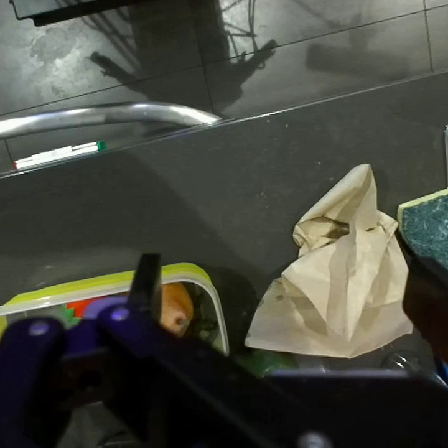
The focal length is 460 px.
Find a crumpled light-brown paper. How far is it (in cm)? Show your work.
Position in the image: (339, 292)
Edges: (317, 201), (331, 356)
Size in pixels = sqrt((331 - 317)^2 + (356 - 201)^2) = 156 px
True size ≈ 14.8 cm
Distance = focal length * true size / size in pixels = 460 * 14.8 / 156 = 43.6 cm
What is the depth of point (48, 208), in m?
0.469
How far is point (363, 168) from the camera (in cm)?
42.1
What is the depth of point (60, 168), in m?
0.461
